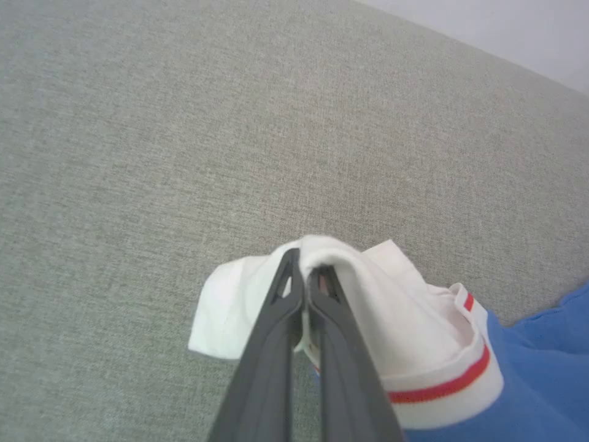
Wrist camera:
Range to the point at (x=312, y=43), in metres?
approximately 0.24 metres
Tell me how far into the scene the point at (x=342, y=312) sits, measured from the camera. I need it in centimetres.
approximately 7 centimetres
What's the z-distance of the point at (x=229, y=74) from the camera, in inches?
approximately 8 inches
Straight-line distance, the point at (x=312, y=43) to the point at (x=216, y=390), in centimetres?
approximately 25 centimetres
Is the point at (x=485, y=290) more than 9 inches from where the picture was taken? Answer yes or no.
no
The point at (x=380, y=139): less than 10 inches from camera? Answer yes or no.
yes
